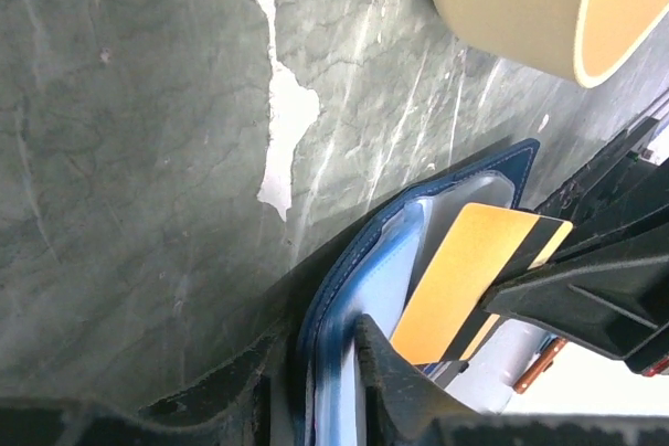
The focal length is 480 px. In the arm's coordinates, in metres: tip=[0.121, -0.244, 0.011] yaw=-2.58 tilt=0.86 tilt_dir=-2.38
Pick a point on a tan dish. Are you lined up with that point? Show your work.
Tan dish: at (571, 35)
Spot straight below the gripper: (305, 304)
Offset right in the image ≈ 0.035 m
Offset up in the image ≈ 0.084 m
Image right, in the arm's axes = (cos(yaw), sin(yaw)) = (cos(-2.58), sin(-2.58)) = (-0.846, -0.533)
Image up, in the arm's axes = (-sin(yaw), cos(yaw)) = (0.533, -0.846)
Move = offset right × image right + offset up × image up = 0.035 × (-0.846, -0.533) + 0.084 × (0.533, -0.846) = (0.015, -0.090) m
Target = tip + move = (0.121, -0.244) + (0.015, -0.090) = (0.136, -0.334) m
Distance to move = √(0.015² + (-0.090)²) = 0.091 m
Lined up (within 0.02 m)? 0.091 ≥ 0.02, so no
